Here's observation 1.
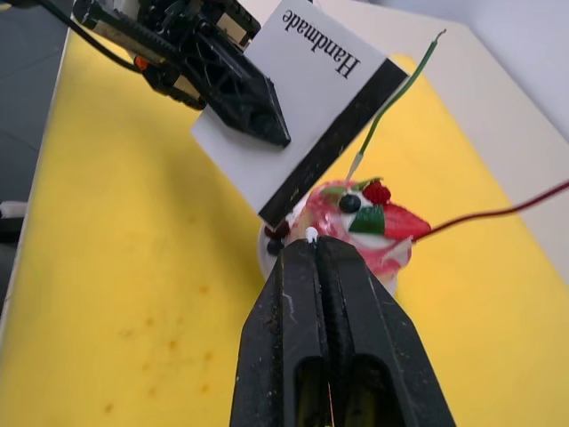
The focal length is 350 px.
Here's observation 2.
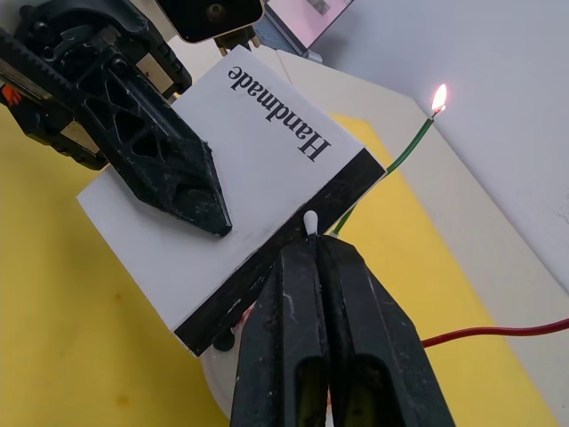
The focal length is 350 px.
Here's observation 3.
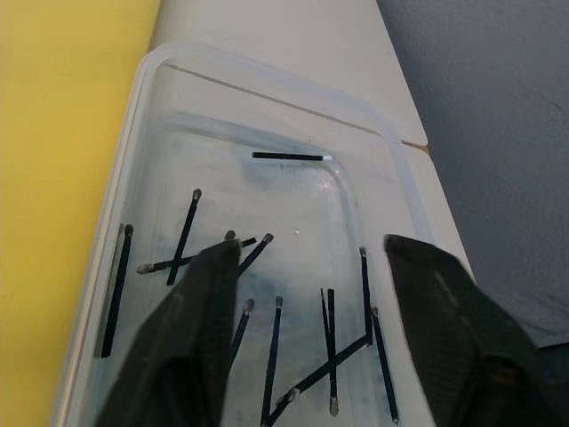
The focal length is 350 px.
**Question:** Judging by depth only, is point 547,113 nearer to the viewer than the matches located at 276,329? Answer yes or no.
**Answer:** no

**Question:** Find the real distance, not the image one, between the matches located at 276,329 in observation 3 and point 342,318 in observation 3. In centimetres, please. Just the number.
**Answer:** 4.2

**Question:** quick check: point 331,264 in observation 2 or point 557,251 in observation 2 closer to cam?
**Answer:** point 331,264 in observation 2

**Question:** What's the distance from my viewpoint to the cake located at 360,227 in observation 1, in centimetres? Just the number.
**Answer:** 23.7

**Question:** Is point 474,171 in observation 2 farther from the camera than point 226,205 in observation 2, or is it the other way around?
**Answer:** point 474,171 in observation 2

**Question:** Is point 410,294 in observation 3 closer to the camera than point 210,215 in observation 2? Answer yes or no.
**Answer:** yes

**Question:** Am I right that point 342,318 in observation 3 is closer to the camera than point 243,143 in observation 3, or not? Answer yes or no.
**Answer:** yes

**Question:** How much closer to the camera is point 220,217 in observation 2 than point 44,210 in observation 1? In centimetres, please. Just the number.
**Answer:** 14.4

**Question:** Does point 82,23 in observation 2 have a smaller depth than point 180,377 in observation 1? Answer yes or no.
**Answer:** yes

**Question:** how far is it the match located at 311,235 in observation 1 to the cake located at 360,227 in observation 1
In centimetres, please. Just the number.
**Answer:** 14.1

